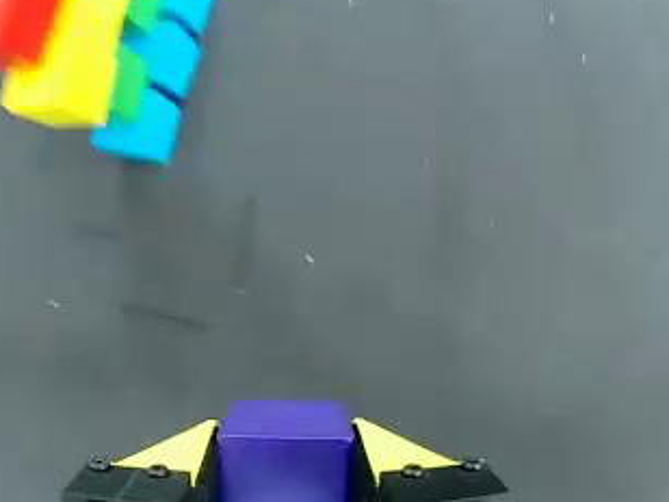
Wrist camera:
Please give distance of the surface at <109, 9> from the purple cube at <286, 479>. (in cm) 17.5
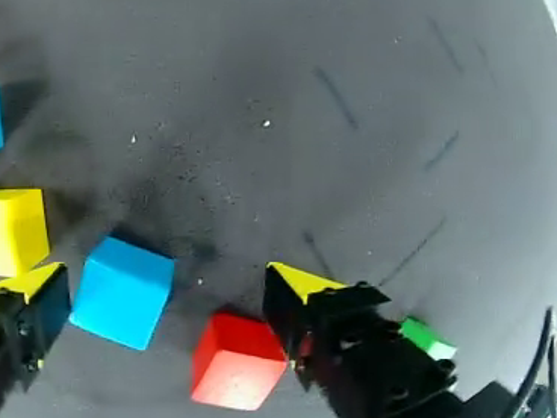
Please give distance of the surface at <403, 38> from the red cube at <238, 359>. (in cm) 16.0
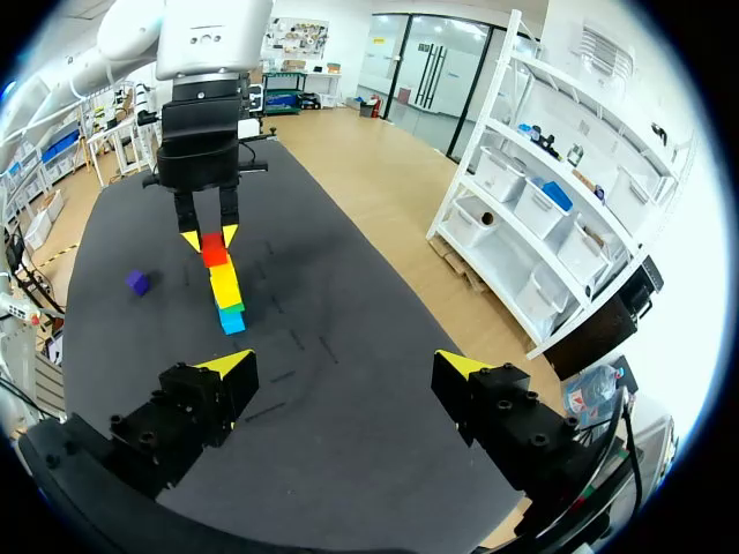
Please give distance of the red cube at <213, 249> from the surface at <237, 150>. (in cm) 14.8
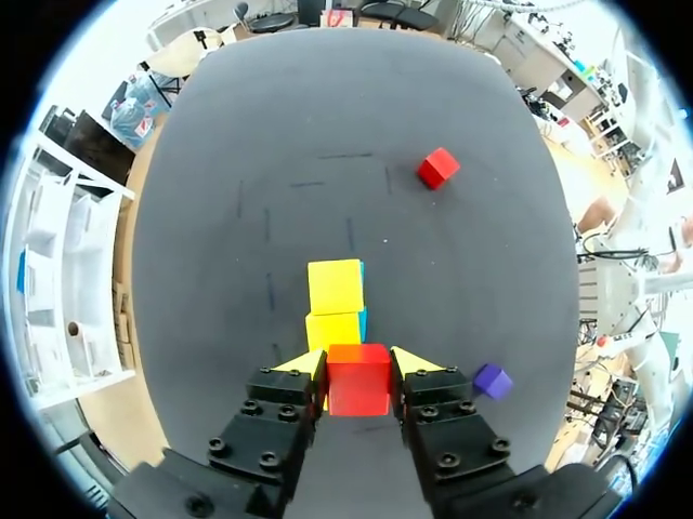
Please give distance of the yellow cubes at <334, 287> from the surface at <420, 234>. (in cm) 13.6
